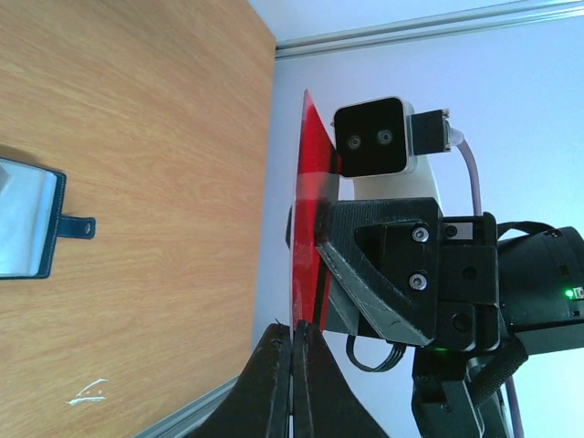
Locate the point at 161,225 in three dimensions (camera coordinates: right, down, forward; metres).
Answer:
(-0.172, 0.013, 0.479)

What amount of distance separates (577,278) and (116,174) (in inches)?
16.71

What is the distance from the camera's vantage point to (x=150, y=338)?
0.468 meters

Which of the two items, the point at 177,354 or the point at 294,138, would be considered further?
the point at 294,138

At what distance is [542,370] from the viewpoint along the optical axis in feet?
1.811

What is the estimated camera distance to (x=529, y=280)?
200mm

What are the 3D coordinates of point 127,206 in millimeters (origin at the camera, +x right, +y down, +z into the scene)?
(-194, -12, 426)

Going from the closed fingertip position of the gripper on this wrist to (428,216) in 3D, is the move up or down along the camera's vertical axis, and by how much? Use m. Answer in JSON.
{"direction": "up", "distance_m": 0.034}

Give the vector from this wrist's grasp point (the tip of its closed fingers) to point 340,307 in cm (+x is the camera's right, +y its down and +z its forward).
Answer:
(2.2, 0.6, 6.0)

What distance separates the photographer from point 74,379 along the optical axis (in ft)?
1.215

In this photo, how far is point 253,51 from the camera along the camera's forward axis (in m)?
0.685

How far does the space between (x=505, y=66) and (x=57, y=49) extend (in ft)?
2.252

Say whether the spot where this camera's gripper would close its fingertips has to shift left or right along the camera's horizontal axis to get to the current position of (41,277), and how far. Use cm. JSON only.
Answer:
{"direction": "left", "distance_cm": 23.3}

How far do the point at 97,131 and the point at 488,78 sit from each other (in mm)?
647

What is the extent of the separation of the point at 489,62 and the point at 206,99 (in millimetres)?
511

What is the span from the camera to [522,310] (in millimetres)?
202

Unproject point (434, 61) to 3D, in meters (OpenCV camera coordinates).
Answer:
(0.281, -0.298, 0.684)

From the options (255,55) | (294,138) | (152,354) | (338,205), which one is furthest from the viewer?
(294,138)

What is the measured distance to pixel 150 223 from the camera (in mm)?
460

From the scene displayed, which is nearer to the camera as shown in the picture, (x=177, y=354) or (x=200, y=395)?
(x=177, y=354)

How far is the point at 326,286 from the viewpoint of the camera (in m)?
0.141

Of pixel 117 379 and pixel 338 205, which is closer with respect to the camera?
pixel 338 205

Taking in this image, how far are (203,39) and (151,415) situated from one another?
0.544 m

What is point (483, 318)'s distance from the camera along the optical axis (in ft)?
0.514

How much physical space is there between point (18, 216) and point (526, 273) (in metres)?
0.376

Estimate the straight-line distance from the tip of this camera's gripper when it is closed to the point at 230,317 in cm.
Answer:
57.9

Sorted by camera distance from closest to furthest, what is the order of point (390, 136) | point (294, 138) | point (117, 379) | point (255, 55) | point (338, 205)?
point (338, 205) → point (390, 136) → point (117, 379) → point (255, 55) → point (294, 138)
